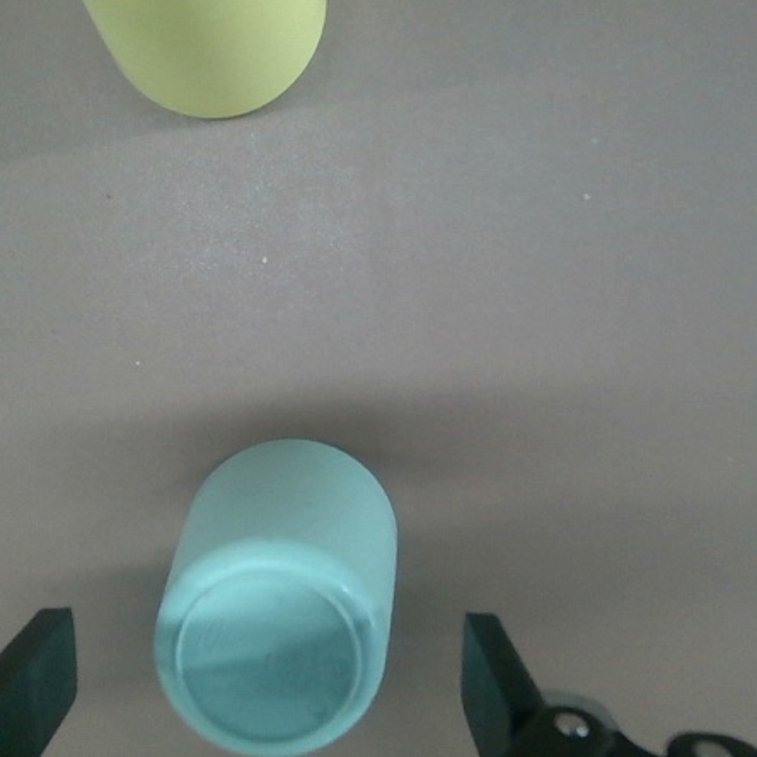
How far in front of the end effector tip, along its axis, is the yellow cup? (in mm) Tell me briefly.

Close to 31 millimeters.

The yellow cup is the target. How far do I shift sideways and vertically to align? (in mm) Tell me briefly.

You'd go 18 millimeters left and 150 millimeters up.

